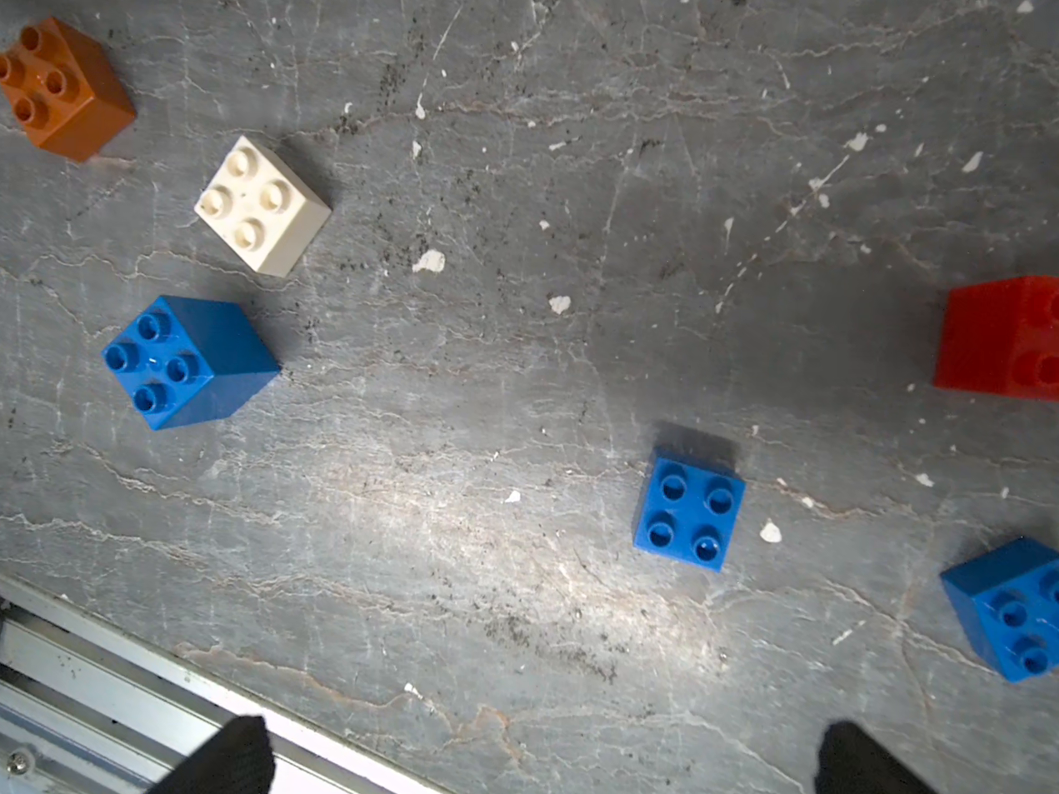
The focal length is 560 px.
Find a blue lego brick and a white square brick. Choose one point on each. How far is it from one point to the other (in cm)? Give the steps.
Blue lego brick: at (1016, 593), depth ≈ 18.3 cm
White square brick: at (261, 207), depth ≈ 19.5 cm
Offset in the image plane ≈ 28.1 cm
Depth offset = 19.5 - 18.3 = 1.2 cm
Distance = √(offset in the image plane² + depth offset²) = √(28.1² + 1.2²) = 28.1 cm
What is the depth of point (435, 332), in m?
0.215
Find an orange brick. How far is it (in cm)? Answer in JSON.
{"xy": [56, 76], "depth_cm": 19.9}
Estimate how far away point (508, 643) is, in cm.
22.7
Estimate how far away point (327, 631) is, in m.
0.236
